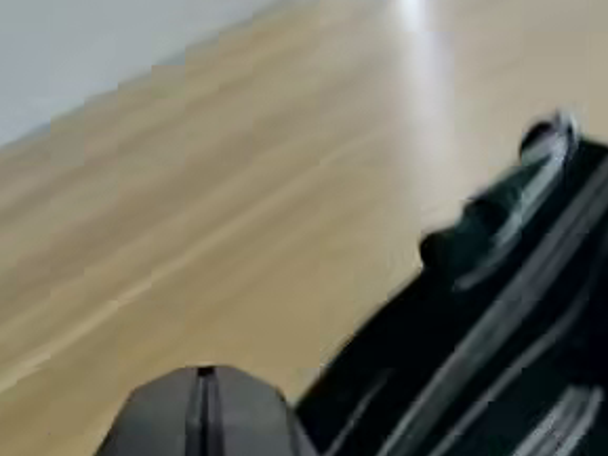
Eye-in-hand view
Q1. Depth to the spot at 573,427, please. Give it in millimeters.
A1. 152 mm

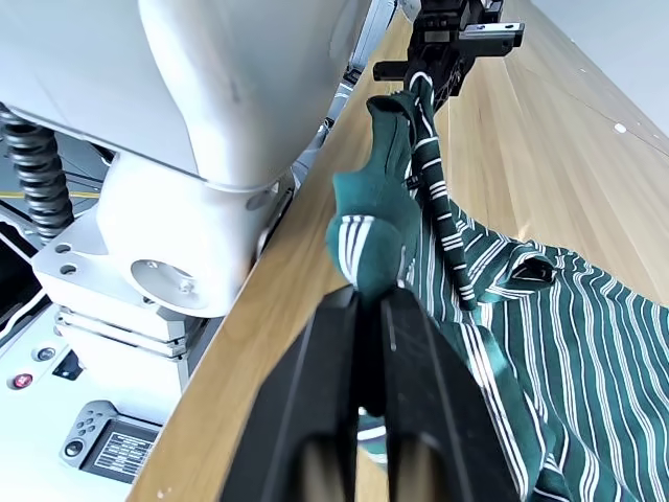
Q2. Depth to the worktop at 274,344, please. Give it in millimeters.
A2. 188 mm

